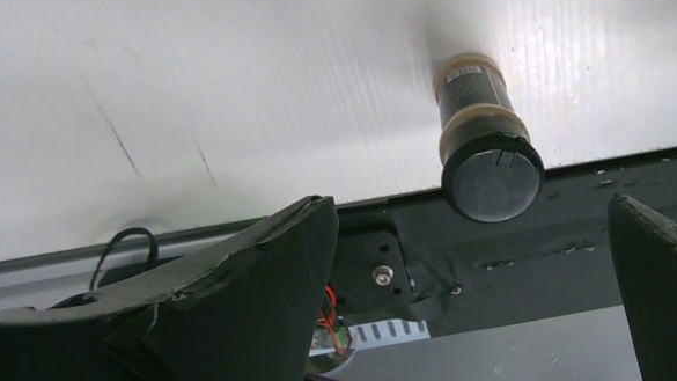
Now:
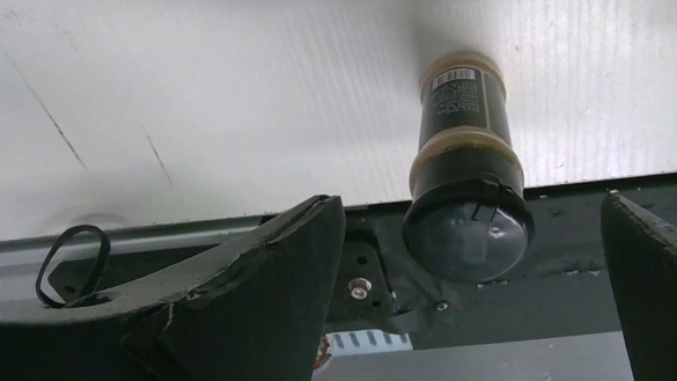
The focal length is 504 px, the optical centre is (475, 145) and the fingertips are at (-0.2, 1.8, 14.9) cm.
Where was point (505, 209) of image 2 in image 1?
[522, 153]
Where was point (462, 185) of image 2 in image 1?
[486, 139]
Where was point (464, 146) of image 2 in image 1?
[483, 115]
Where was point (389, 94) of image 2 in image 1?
[407, 93]
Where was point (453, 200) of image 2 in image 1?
[480, 151]
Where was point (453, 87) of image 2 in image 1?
[465, 78]
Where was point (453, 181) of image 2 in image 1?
[478, 136]
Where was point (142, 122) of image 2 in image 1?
[193, 130]
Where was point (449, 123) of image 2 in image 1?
[467, 103]
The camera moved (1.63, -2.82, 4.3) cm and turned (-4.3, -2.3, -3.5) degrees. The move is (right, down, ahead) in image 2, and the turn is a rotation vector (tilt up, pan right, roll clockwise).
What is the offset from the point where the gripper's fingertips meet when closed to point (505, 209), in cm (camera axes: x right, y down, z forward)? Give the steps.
Same point in image 1: (522, 153)
Lens distortion: small
With the camera's turn undone = (522, 153) rotated by (4.3, 2.3, 3.5) degrees = (543, 119)
Disparity in y = 119 - 209 = -90 px
Pixels from centre = 119 - 145 = -26 px
Depth = (focal length * move down - pixels from centre * move ahead) / disparity = (504 * (-2.82) - (-26) * 4.3) / (-90) = (-1421.28 - (-111.8)) / (-90) = -1309.48 / (-90) = 14.5 cm
Right of the camera = (x - centre x) * depth / focal length = (505 - 475) * 14.5 / 504 = 0.9 cm
Down from the camera = (y - centre y) * depth / focal length = (209 - 145) * 14.5 / 504 = 1.8 cm
Offset = (right, down, depth) - fingertips = (0.9, 1.8, 14.5) - (-0.2, 1.8, 14.9) = (1.1, 0.0, -0.4) cm
Between the fingers? yes
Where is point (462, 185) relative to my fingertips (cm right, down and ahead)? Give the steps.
Same point in image 1: (486, 139)
Lens distortion: small
With the camera's turn undone = (486, 139) rotated by (4.3, 2.3, 3.5) degrees = (508, 102)
Disparity in y = 102 - 185 = -83 px
Pixels from centre = 102 - 145 = -43 px
Depth = (focal length * move down - pixels from centre * move ahead) / disparity = (504 * (-2.82) - (-43) * 4.3) / (-83) = (-1421.28 - (-184.9)) / (-83) = -1236.38 / (-83) = 14.9 cm
Right of the camera = (x - centre x) * depth / focal length = (462 - 475) * 14.9 / 504 = -0.4 cm
Down from the camera = (y - centre y) * depth / focal length = (185 - 145) * 14.9 / 504 = 1.2 cm
Offset = (right, down, depth) - fingertips = (-0.4, 1.2, 14.9) - (-0.2, 1.8, 14.9) = (-0.2, -0.6, 0.0) cm
Between the fingers? yes
